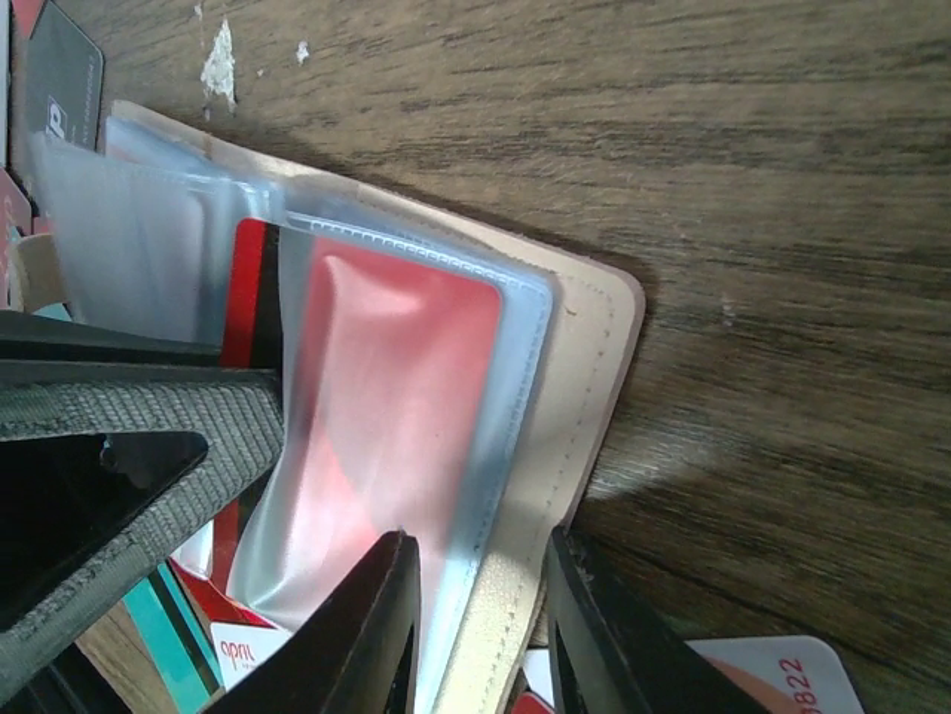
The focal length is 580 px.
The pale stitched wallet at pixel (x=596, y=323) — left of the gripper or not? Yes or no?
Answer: no
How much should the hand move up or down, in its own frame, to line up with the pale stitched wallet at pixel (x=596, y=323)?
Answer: 0.040 m up
